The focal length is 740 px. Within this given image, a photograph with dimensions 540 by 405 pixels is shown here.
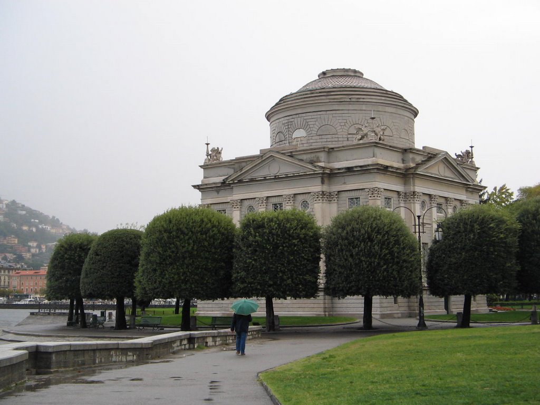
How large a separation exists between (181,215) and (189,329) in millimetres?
8076

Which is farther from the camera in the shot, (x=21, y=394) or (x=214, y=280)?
(x=214, y=280)

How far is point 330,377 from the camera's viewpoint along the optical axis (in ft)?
64.8

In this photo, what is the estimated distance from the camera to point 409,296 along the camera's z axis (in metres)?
50.3

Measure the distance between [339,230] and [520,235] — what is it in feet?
48.2

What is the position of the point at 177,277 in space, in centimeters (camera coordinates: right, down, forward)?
(-641, 520, 5094)

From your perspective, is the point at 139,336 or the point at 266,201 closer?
the point at 139,336

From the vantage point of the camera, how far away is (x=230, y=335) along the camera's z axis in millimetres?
35594

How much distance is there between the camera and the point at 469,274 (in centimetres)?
5038

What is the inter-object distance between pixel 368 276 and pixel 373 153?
62.2 feet

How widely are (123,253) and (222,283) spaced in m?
10.7

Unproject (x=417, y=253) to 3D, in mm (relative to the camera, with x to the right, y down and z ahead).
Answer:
(10074, 3502, 50125)

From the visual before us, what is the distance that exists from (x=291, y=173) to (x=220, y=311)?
16155 mm

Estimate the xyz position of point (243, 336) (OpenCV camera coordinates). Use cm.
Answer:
(-101, 518, 2839)

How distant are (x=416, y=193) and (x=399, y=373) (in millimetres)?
47771

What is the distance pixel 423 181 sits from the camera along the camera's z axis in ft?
222

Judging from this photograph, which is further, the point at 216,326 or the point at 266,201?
the point at 266,201

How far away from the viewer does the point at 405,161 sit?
223 ft

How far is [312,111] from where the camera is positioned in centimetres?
7362

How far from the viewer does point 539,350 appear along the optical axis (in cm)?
2284

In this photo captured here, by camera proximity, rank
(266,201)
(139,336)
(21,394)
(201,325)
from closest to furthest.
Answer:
(21,394), (139,336), (201,325), (266,201)

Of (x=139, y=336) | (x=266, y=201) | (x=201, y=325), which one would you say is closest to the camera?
(x=139, y=336)

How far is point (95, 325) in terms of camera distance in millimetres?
62750
